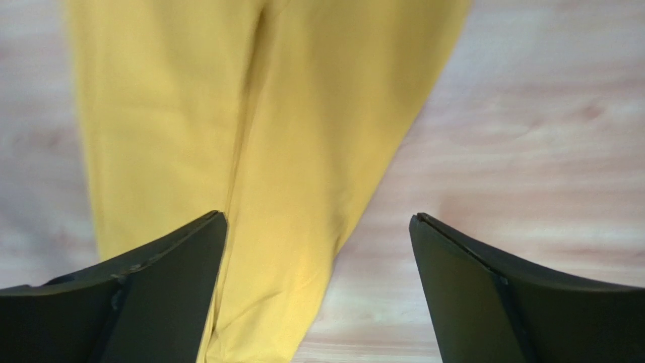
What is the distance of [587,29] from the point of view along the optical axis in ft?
0.528

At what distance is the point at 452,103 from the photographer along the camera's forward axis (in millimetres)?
191

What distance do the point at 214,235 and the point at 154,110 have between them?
130mm

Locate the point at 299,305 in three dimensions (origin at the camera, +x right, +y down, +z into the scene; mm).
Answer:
(-19, 120, 313)

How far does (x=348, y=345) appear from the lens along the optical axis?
34.9cm

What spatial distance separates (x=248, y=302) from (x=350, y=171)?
0.184 meters

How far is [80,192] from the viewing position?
0.276 m

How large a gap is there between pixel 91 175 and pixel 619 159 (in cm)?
37.3

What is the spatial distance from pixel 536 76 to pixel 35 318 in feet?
0.725

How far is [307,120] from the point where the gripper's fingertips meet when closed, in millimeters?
82

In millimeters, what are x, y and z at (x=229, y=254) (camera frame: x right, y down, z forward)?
(-79, 66, 288)

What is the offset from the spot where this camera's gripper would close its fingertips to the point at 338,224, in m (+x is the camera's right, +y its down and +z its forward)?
(0.015, 0.016, 0.093)

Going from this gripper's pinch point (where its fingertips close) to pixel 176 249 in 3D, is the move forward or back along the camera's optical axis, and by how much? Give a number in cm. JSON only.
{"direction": "back", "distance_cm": 4.8}

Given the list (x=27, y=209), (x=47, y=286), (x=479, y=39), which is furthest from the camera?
(x=27, y=209)

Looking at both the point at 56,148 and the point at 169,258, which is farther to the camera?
the point at 56,148

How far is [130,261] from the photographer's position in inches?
3.54

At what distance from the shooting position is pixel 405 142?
209 millimetres

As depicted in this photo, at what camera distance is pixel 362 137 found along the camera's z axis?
21.1 cm

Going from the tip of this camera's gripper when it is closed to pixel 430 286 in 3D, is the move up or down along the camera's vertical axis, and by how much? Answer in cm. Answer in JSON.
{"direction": "down", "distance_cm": 2.3}

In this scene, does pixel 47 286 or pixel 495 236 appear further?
pixel 495 236

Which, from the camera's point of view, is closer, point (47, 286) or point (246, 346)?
point (47, 286)

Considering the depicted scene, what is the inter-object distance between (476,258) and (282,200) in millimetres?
173

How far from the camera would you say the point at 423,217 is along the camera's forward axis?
0.133 m

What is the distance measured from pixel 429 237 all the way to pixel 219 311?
0.282m

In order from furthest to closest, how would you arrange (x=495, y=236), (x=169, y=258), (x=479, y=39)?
(x=495, y=236), (x=479, y=39), (x=169, y=258)

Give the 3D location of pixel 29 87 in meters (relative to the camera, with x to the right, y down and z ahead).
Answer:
(-0.202, -0.065, 0.225)

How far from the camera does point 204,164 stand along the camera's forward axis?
0.788 ft
